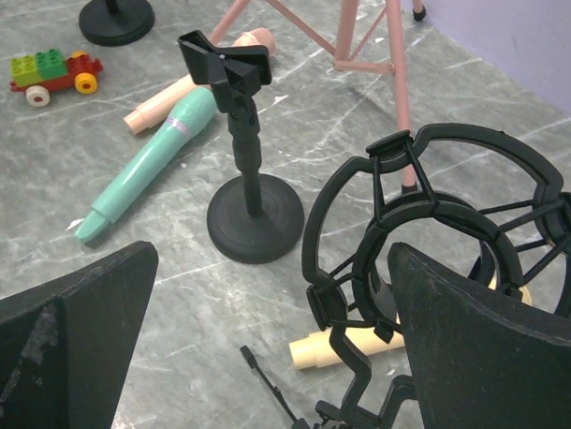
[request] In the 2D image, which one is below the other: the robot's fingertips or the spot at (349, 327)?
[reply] In the 2D image, the spot at (349, 327) is below the robot's fingertips.
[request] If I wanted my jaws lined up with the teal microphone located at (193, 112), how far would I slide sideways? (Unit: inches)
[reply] It comes to 4.2 inches left.
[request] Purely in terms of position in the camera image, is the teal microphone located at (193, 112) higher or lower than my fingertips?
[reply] The teal microphone located at (193, 112) is higher in the camera image.
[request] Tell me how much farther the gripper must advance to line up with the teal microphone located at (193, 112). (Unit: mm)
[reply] 322 millimetres along the approach axis.
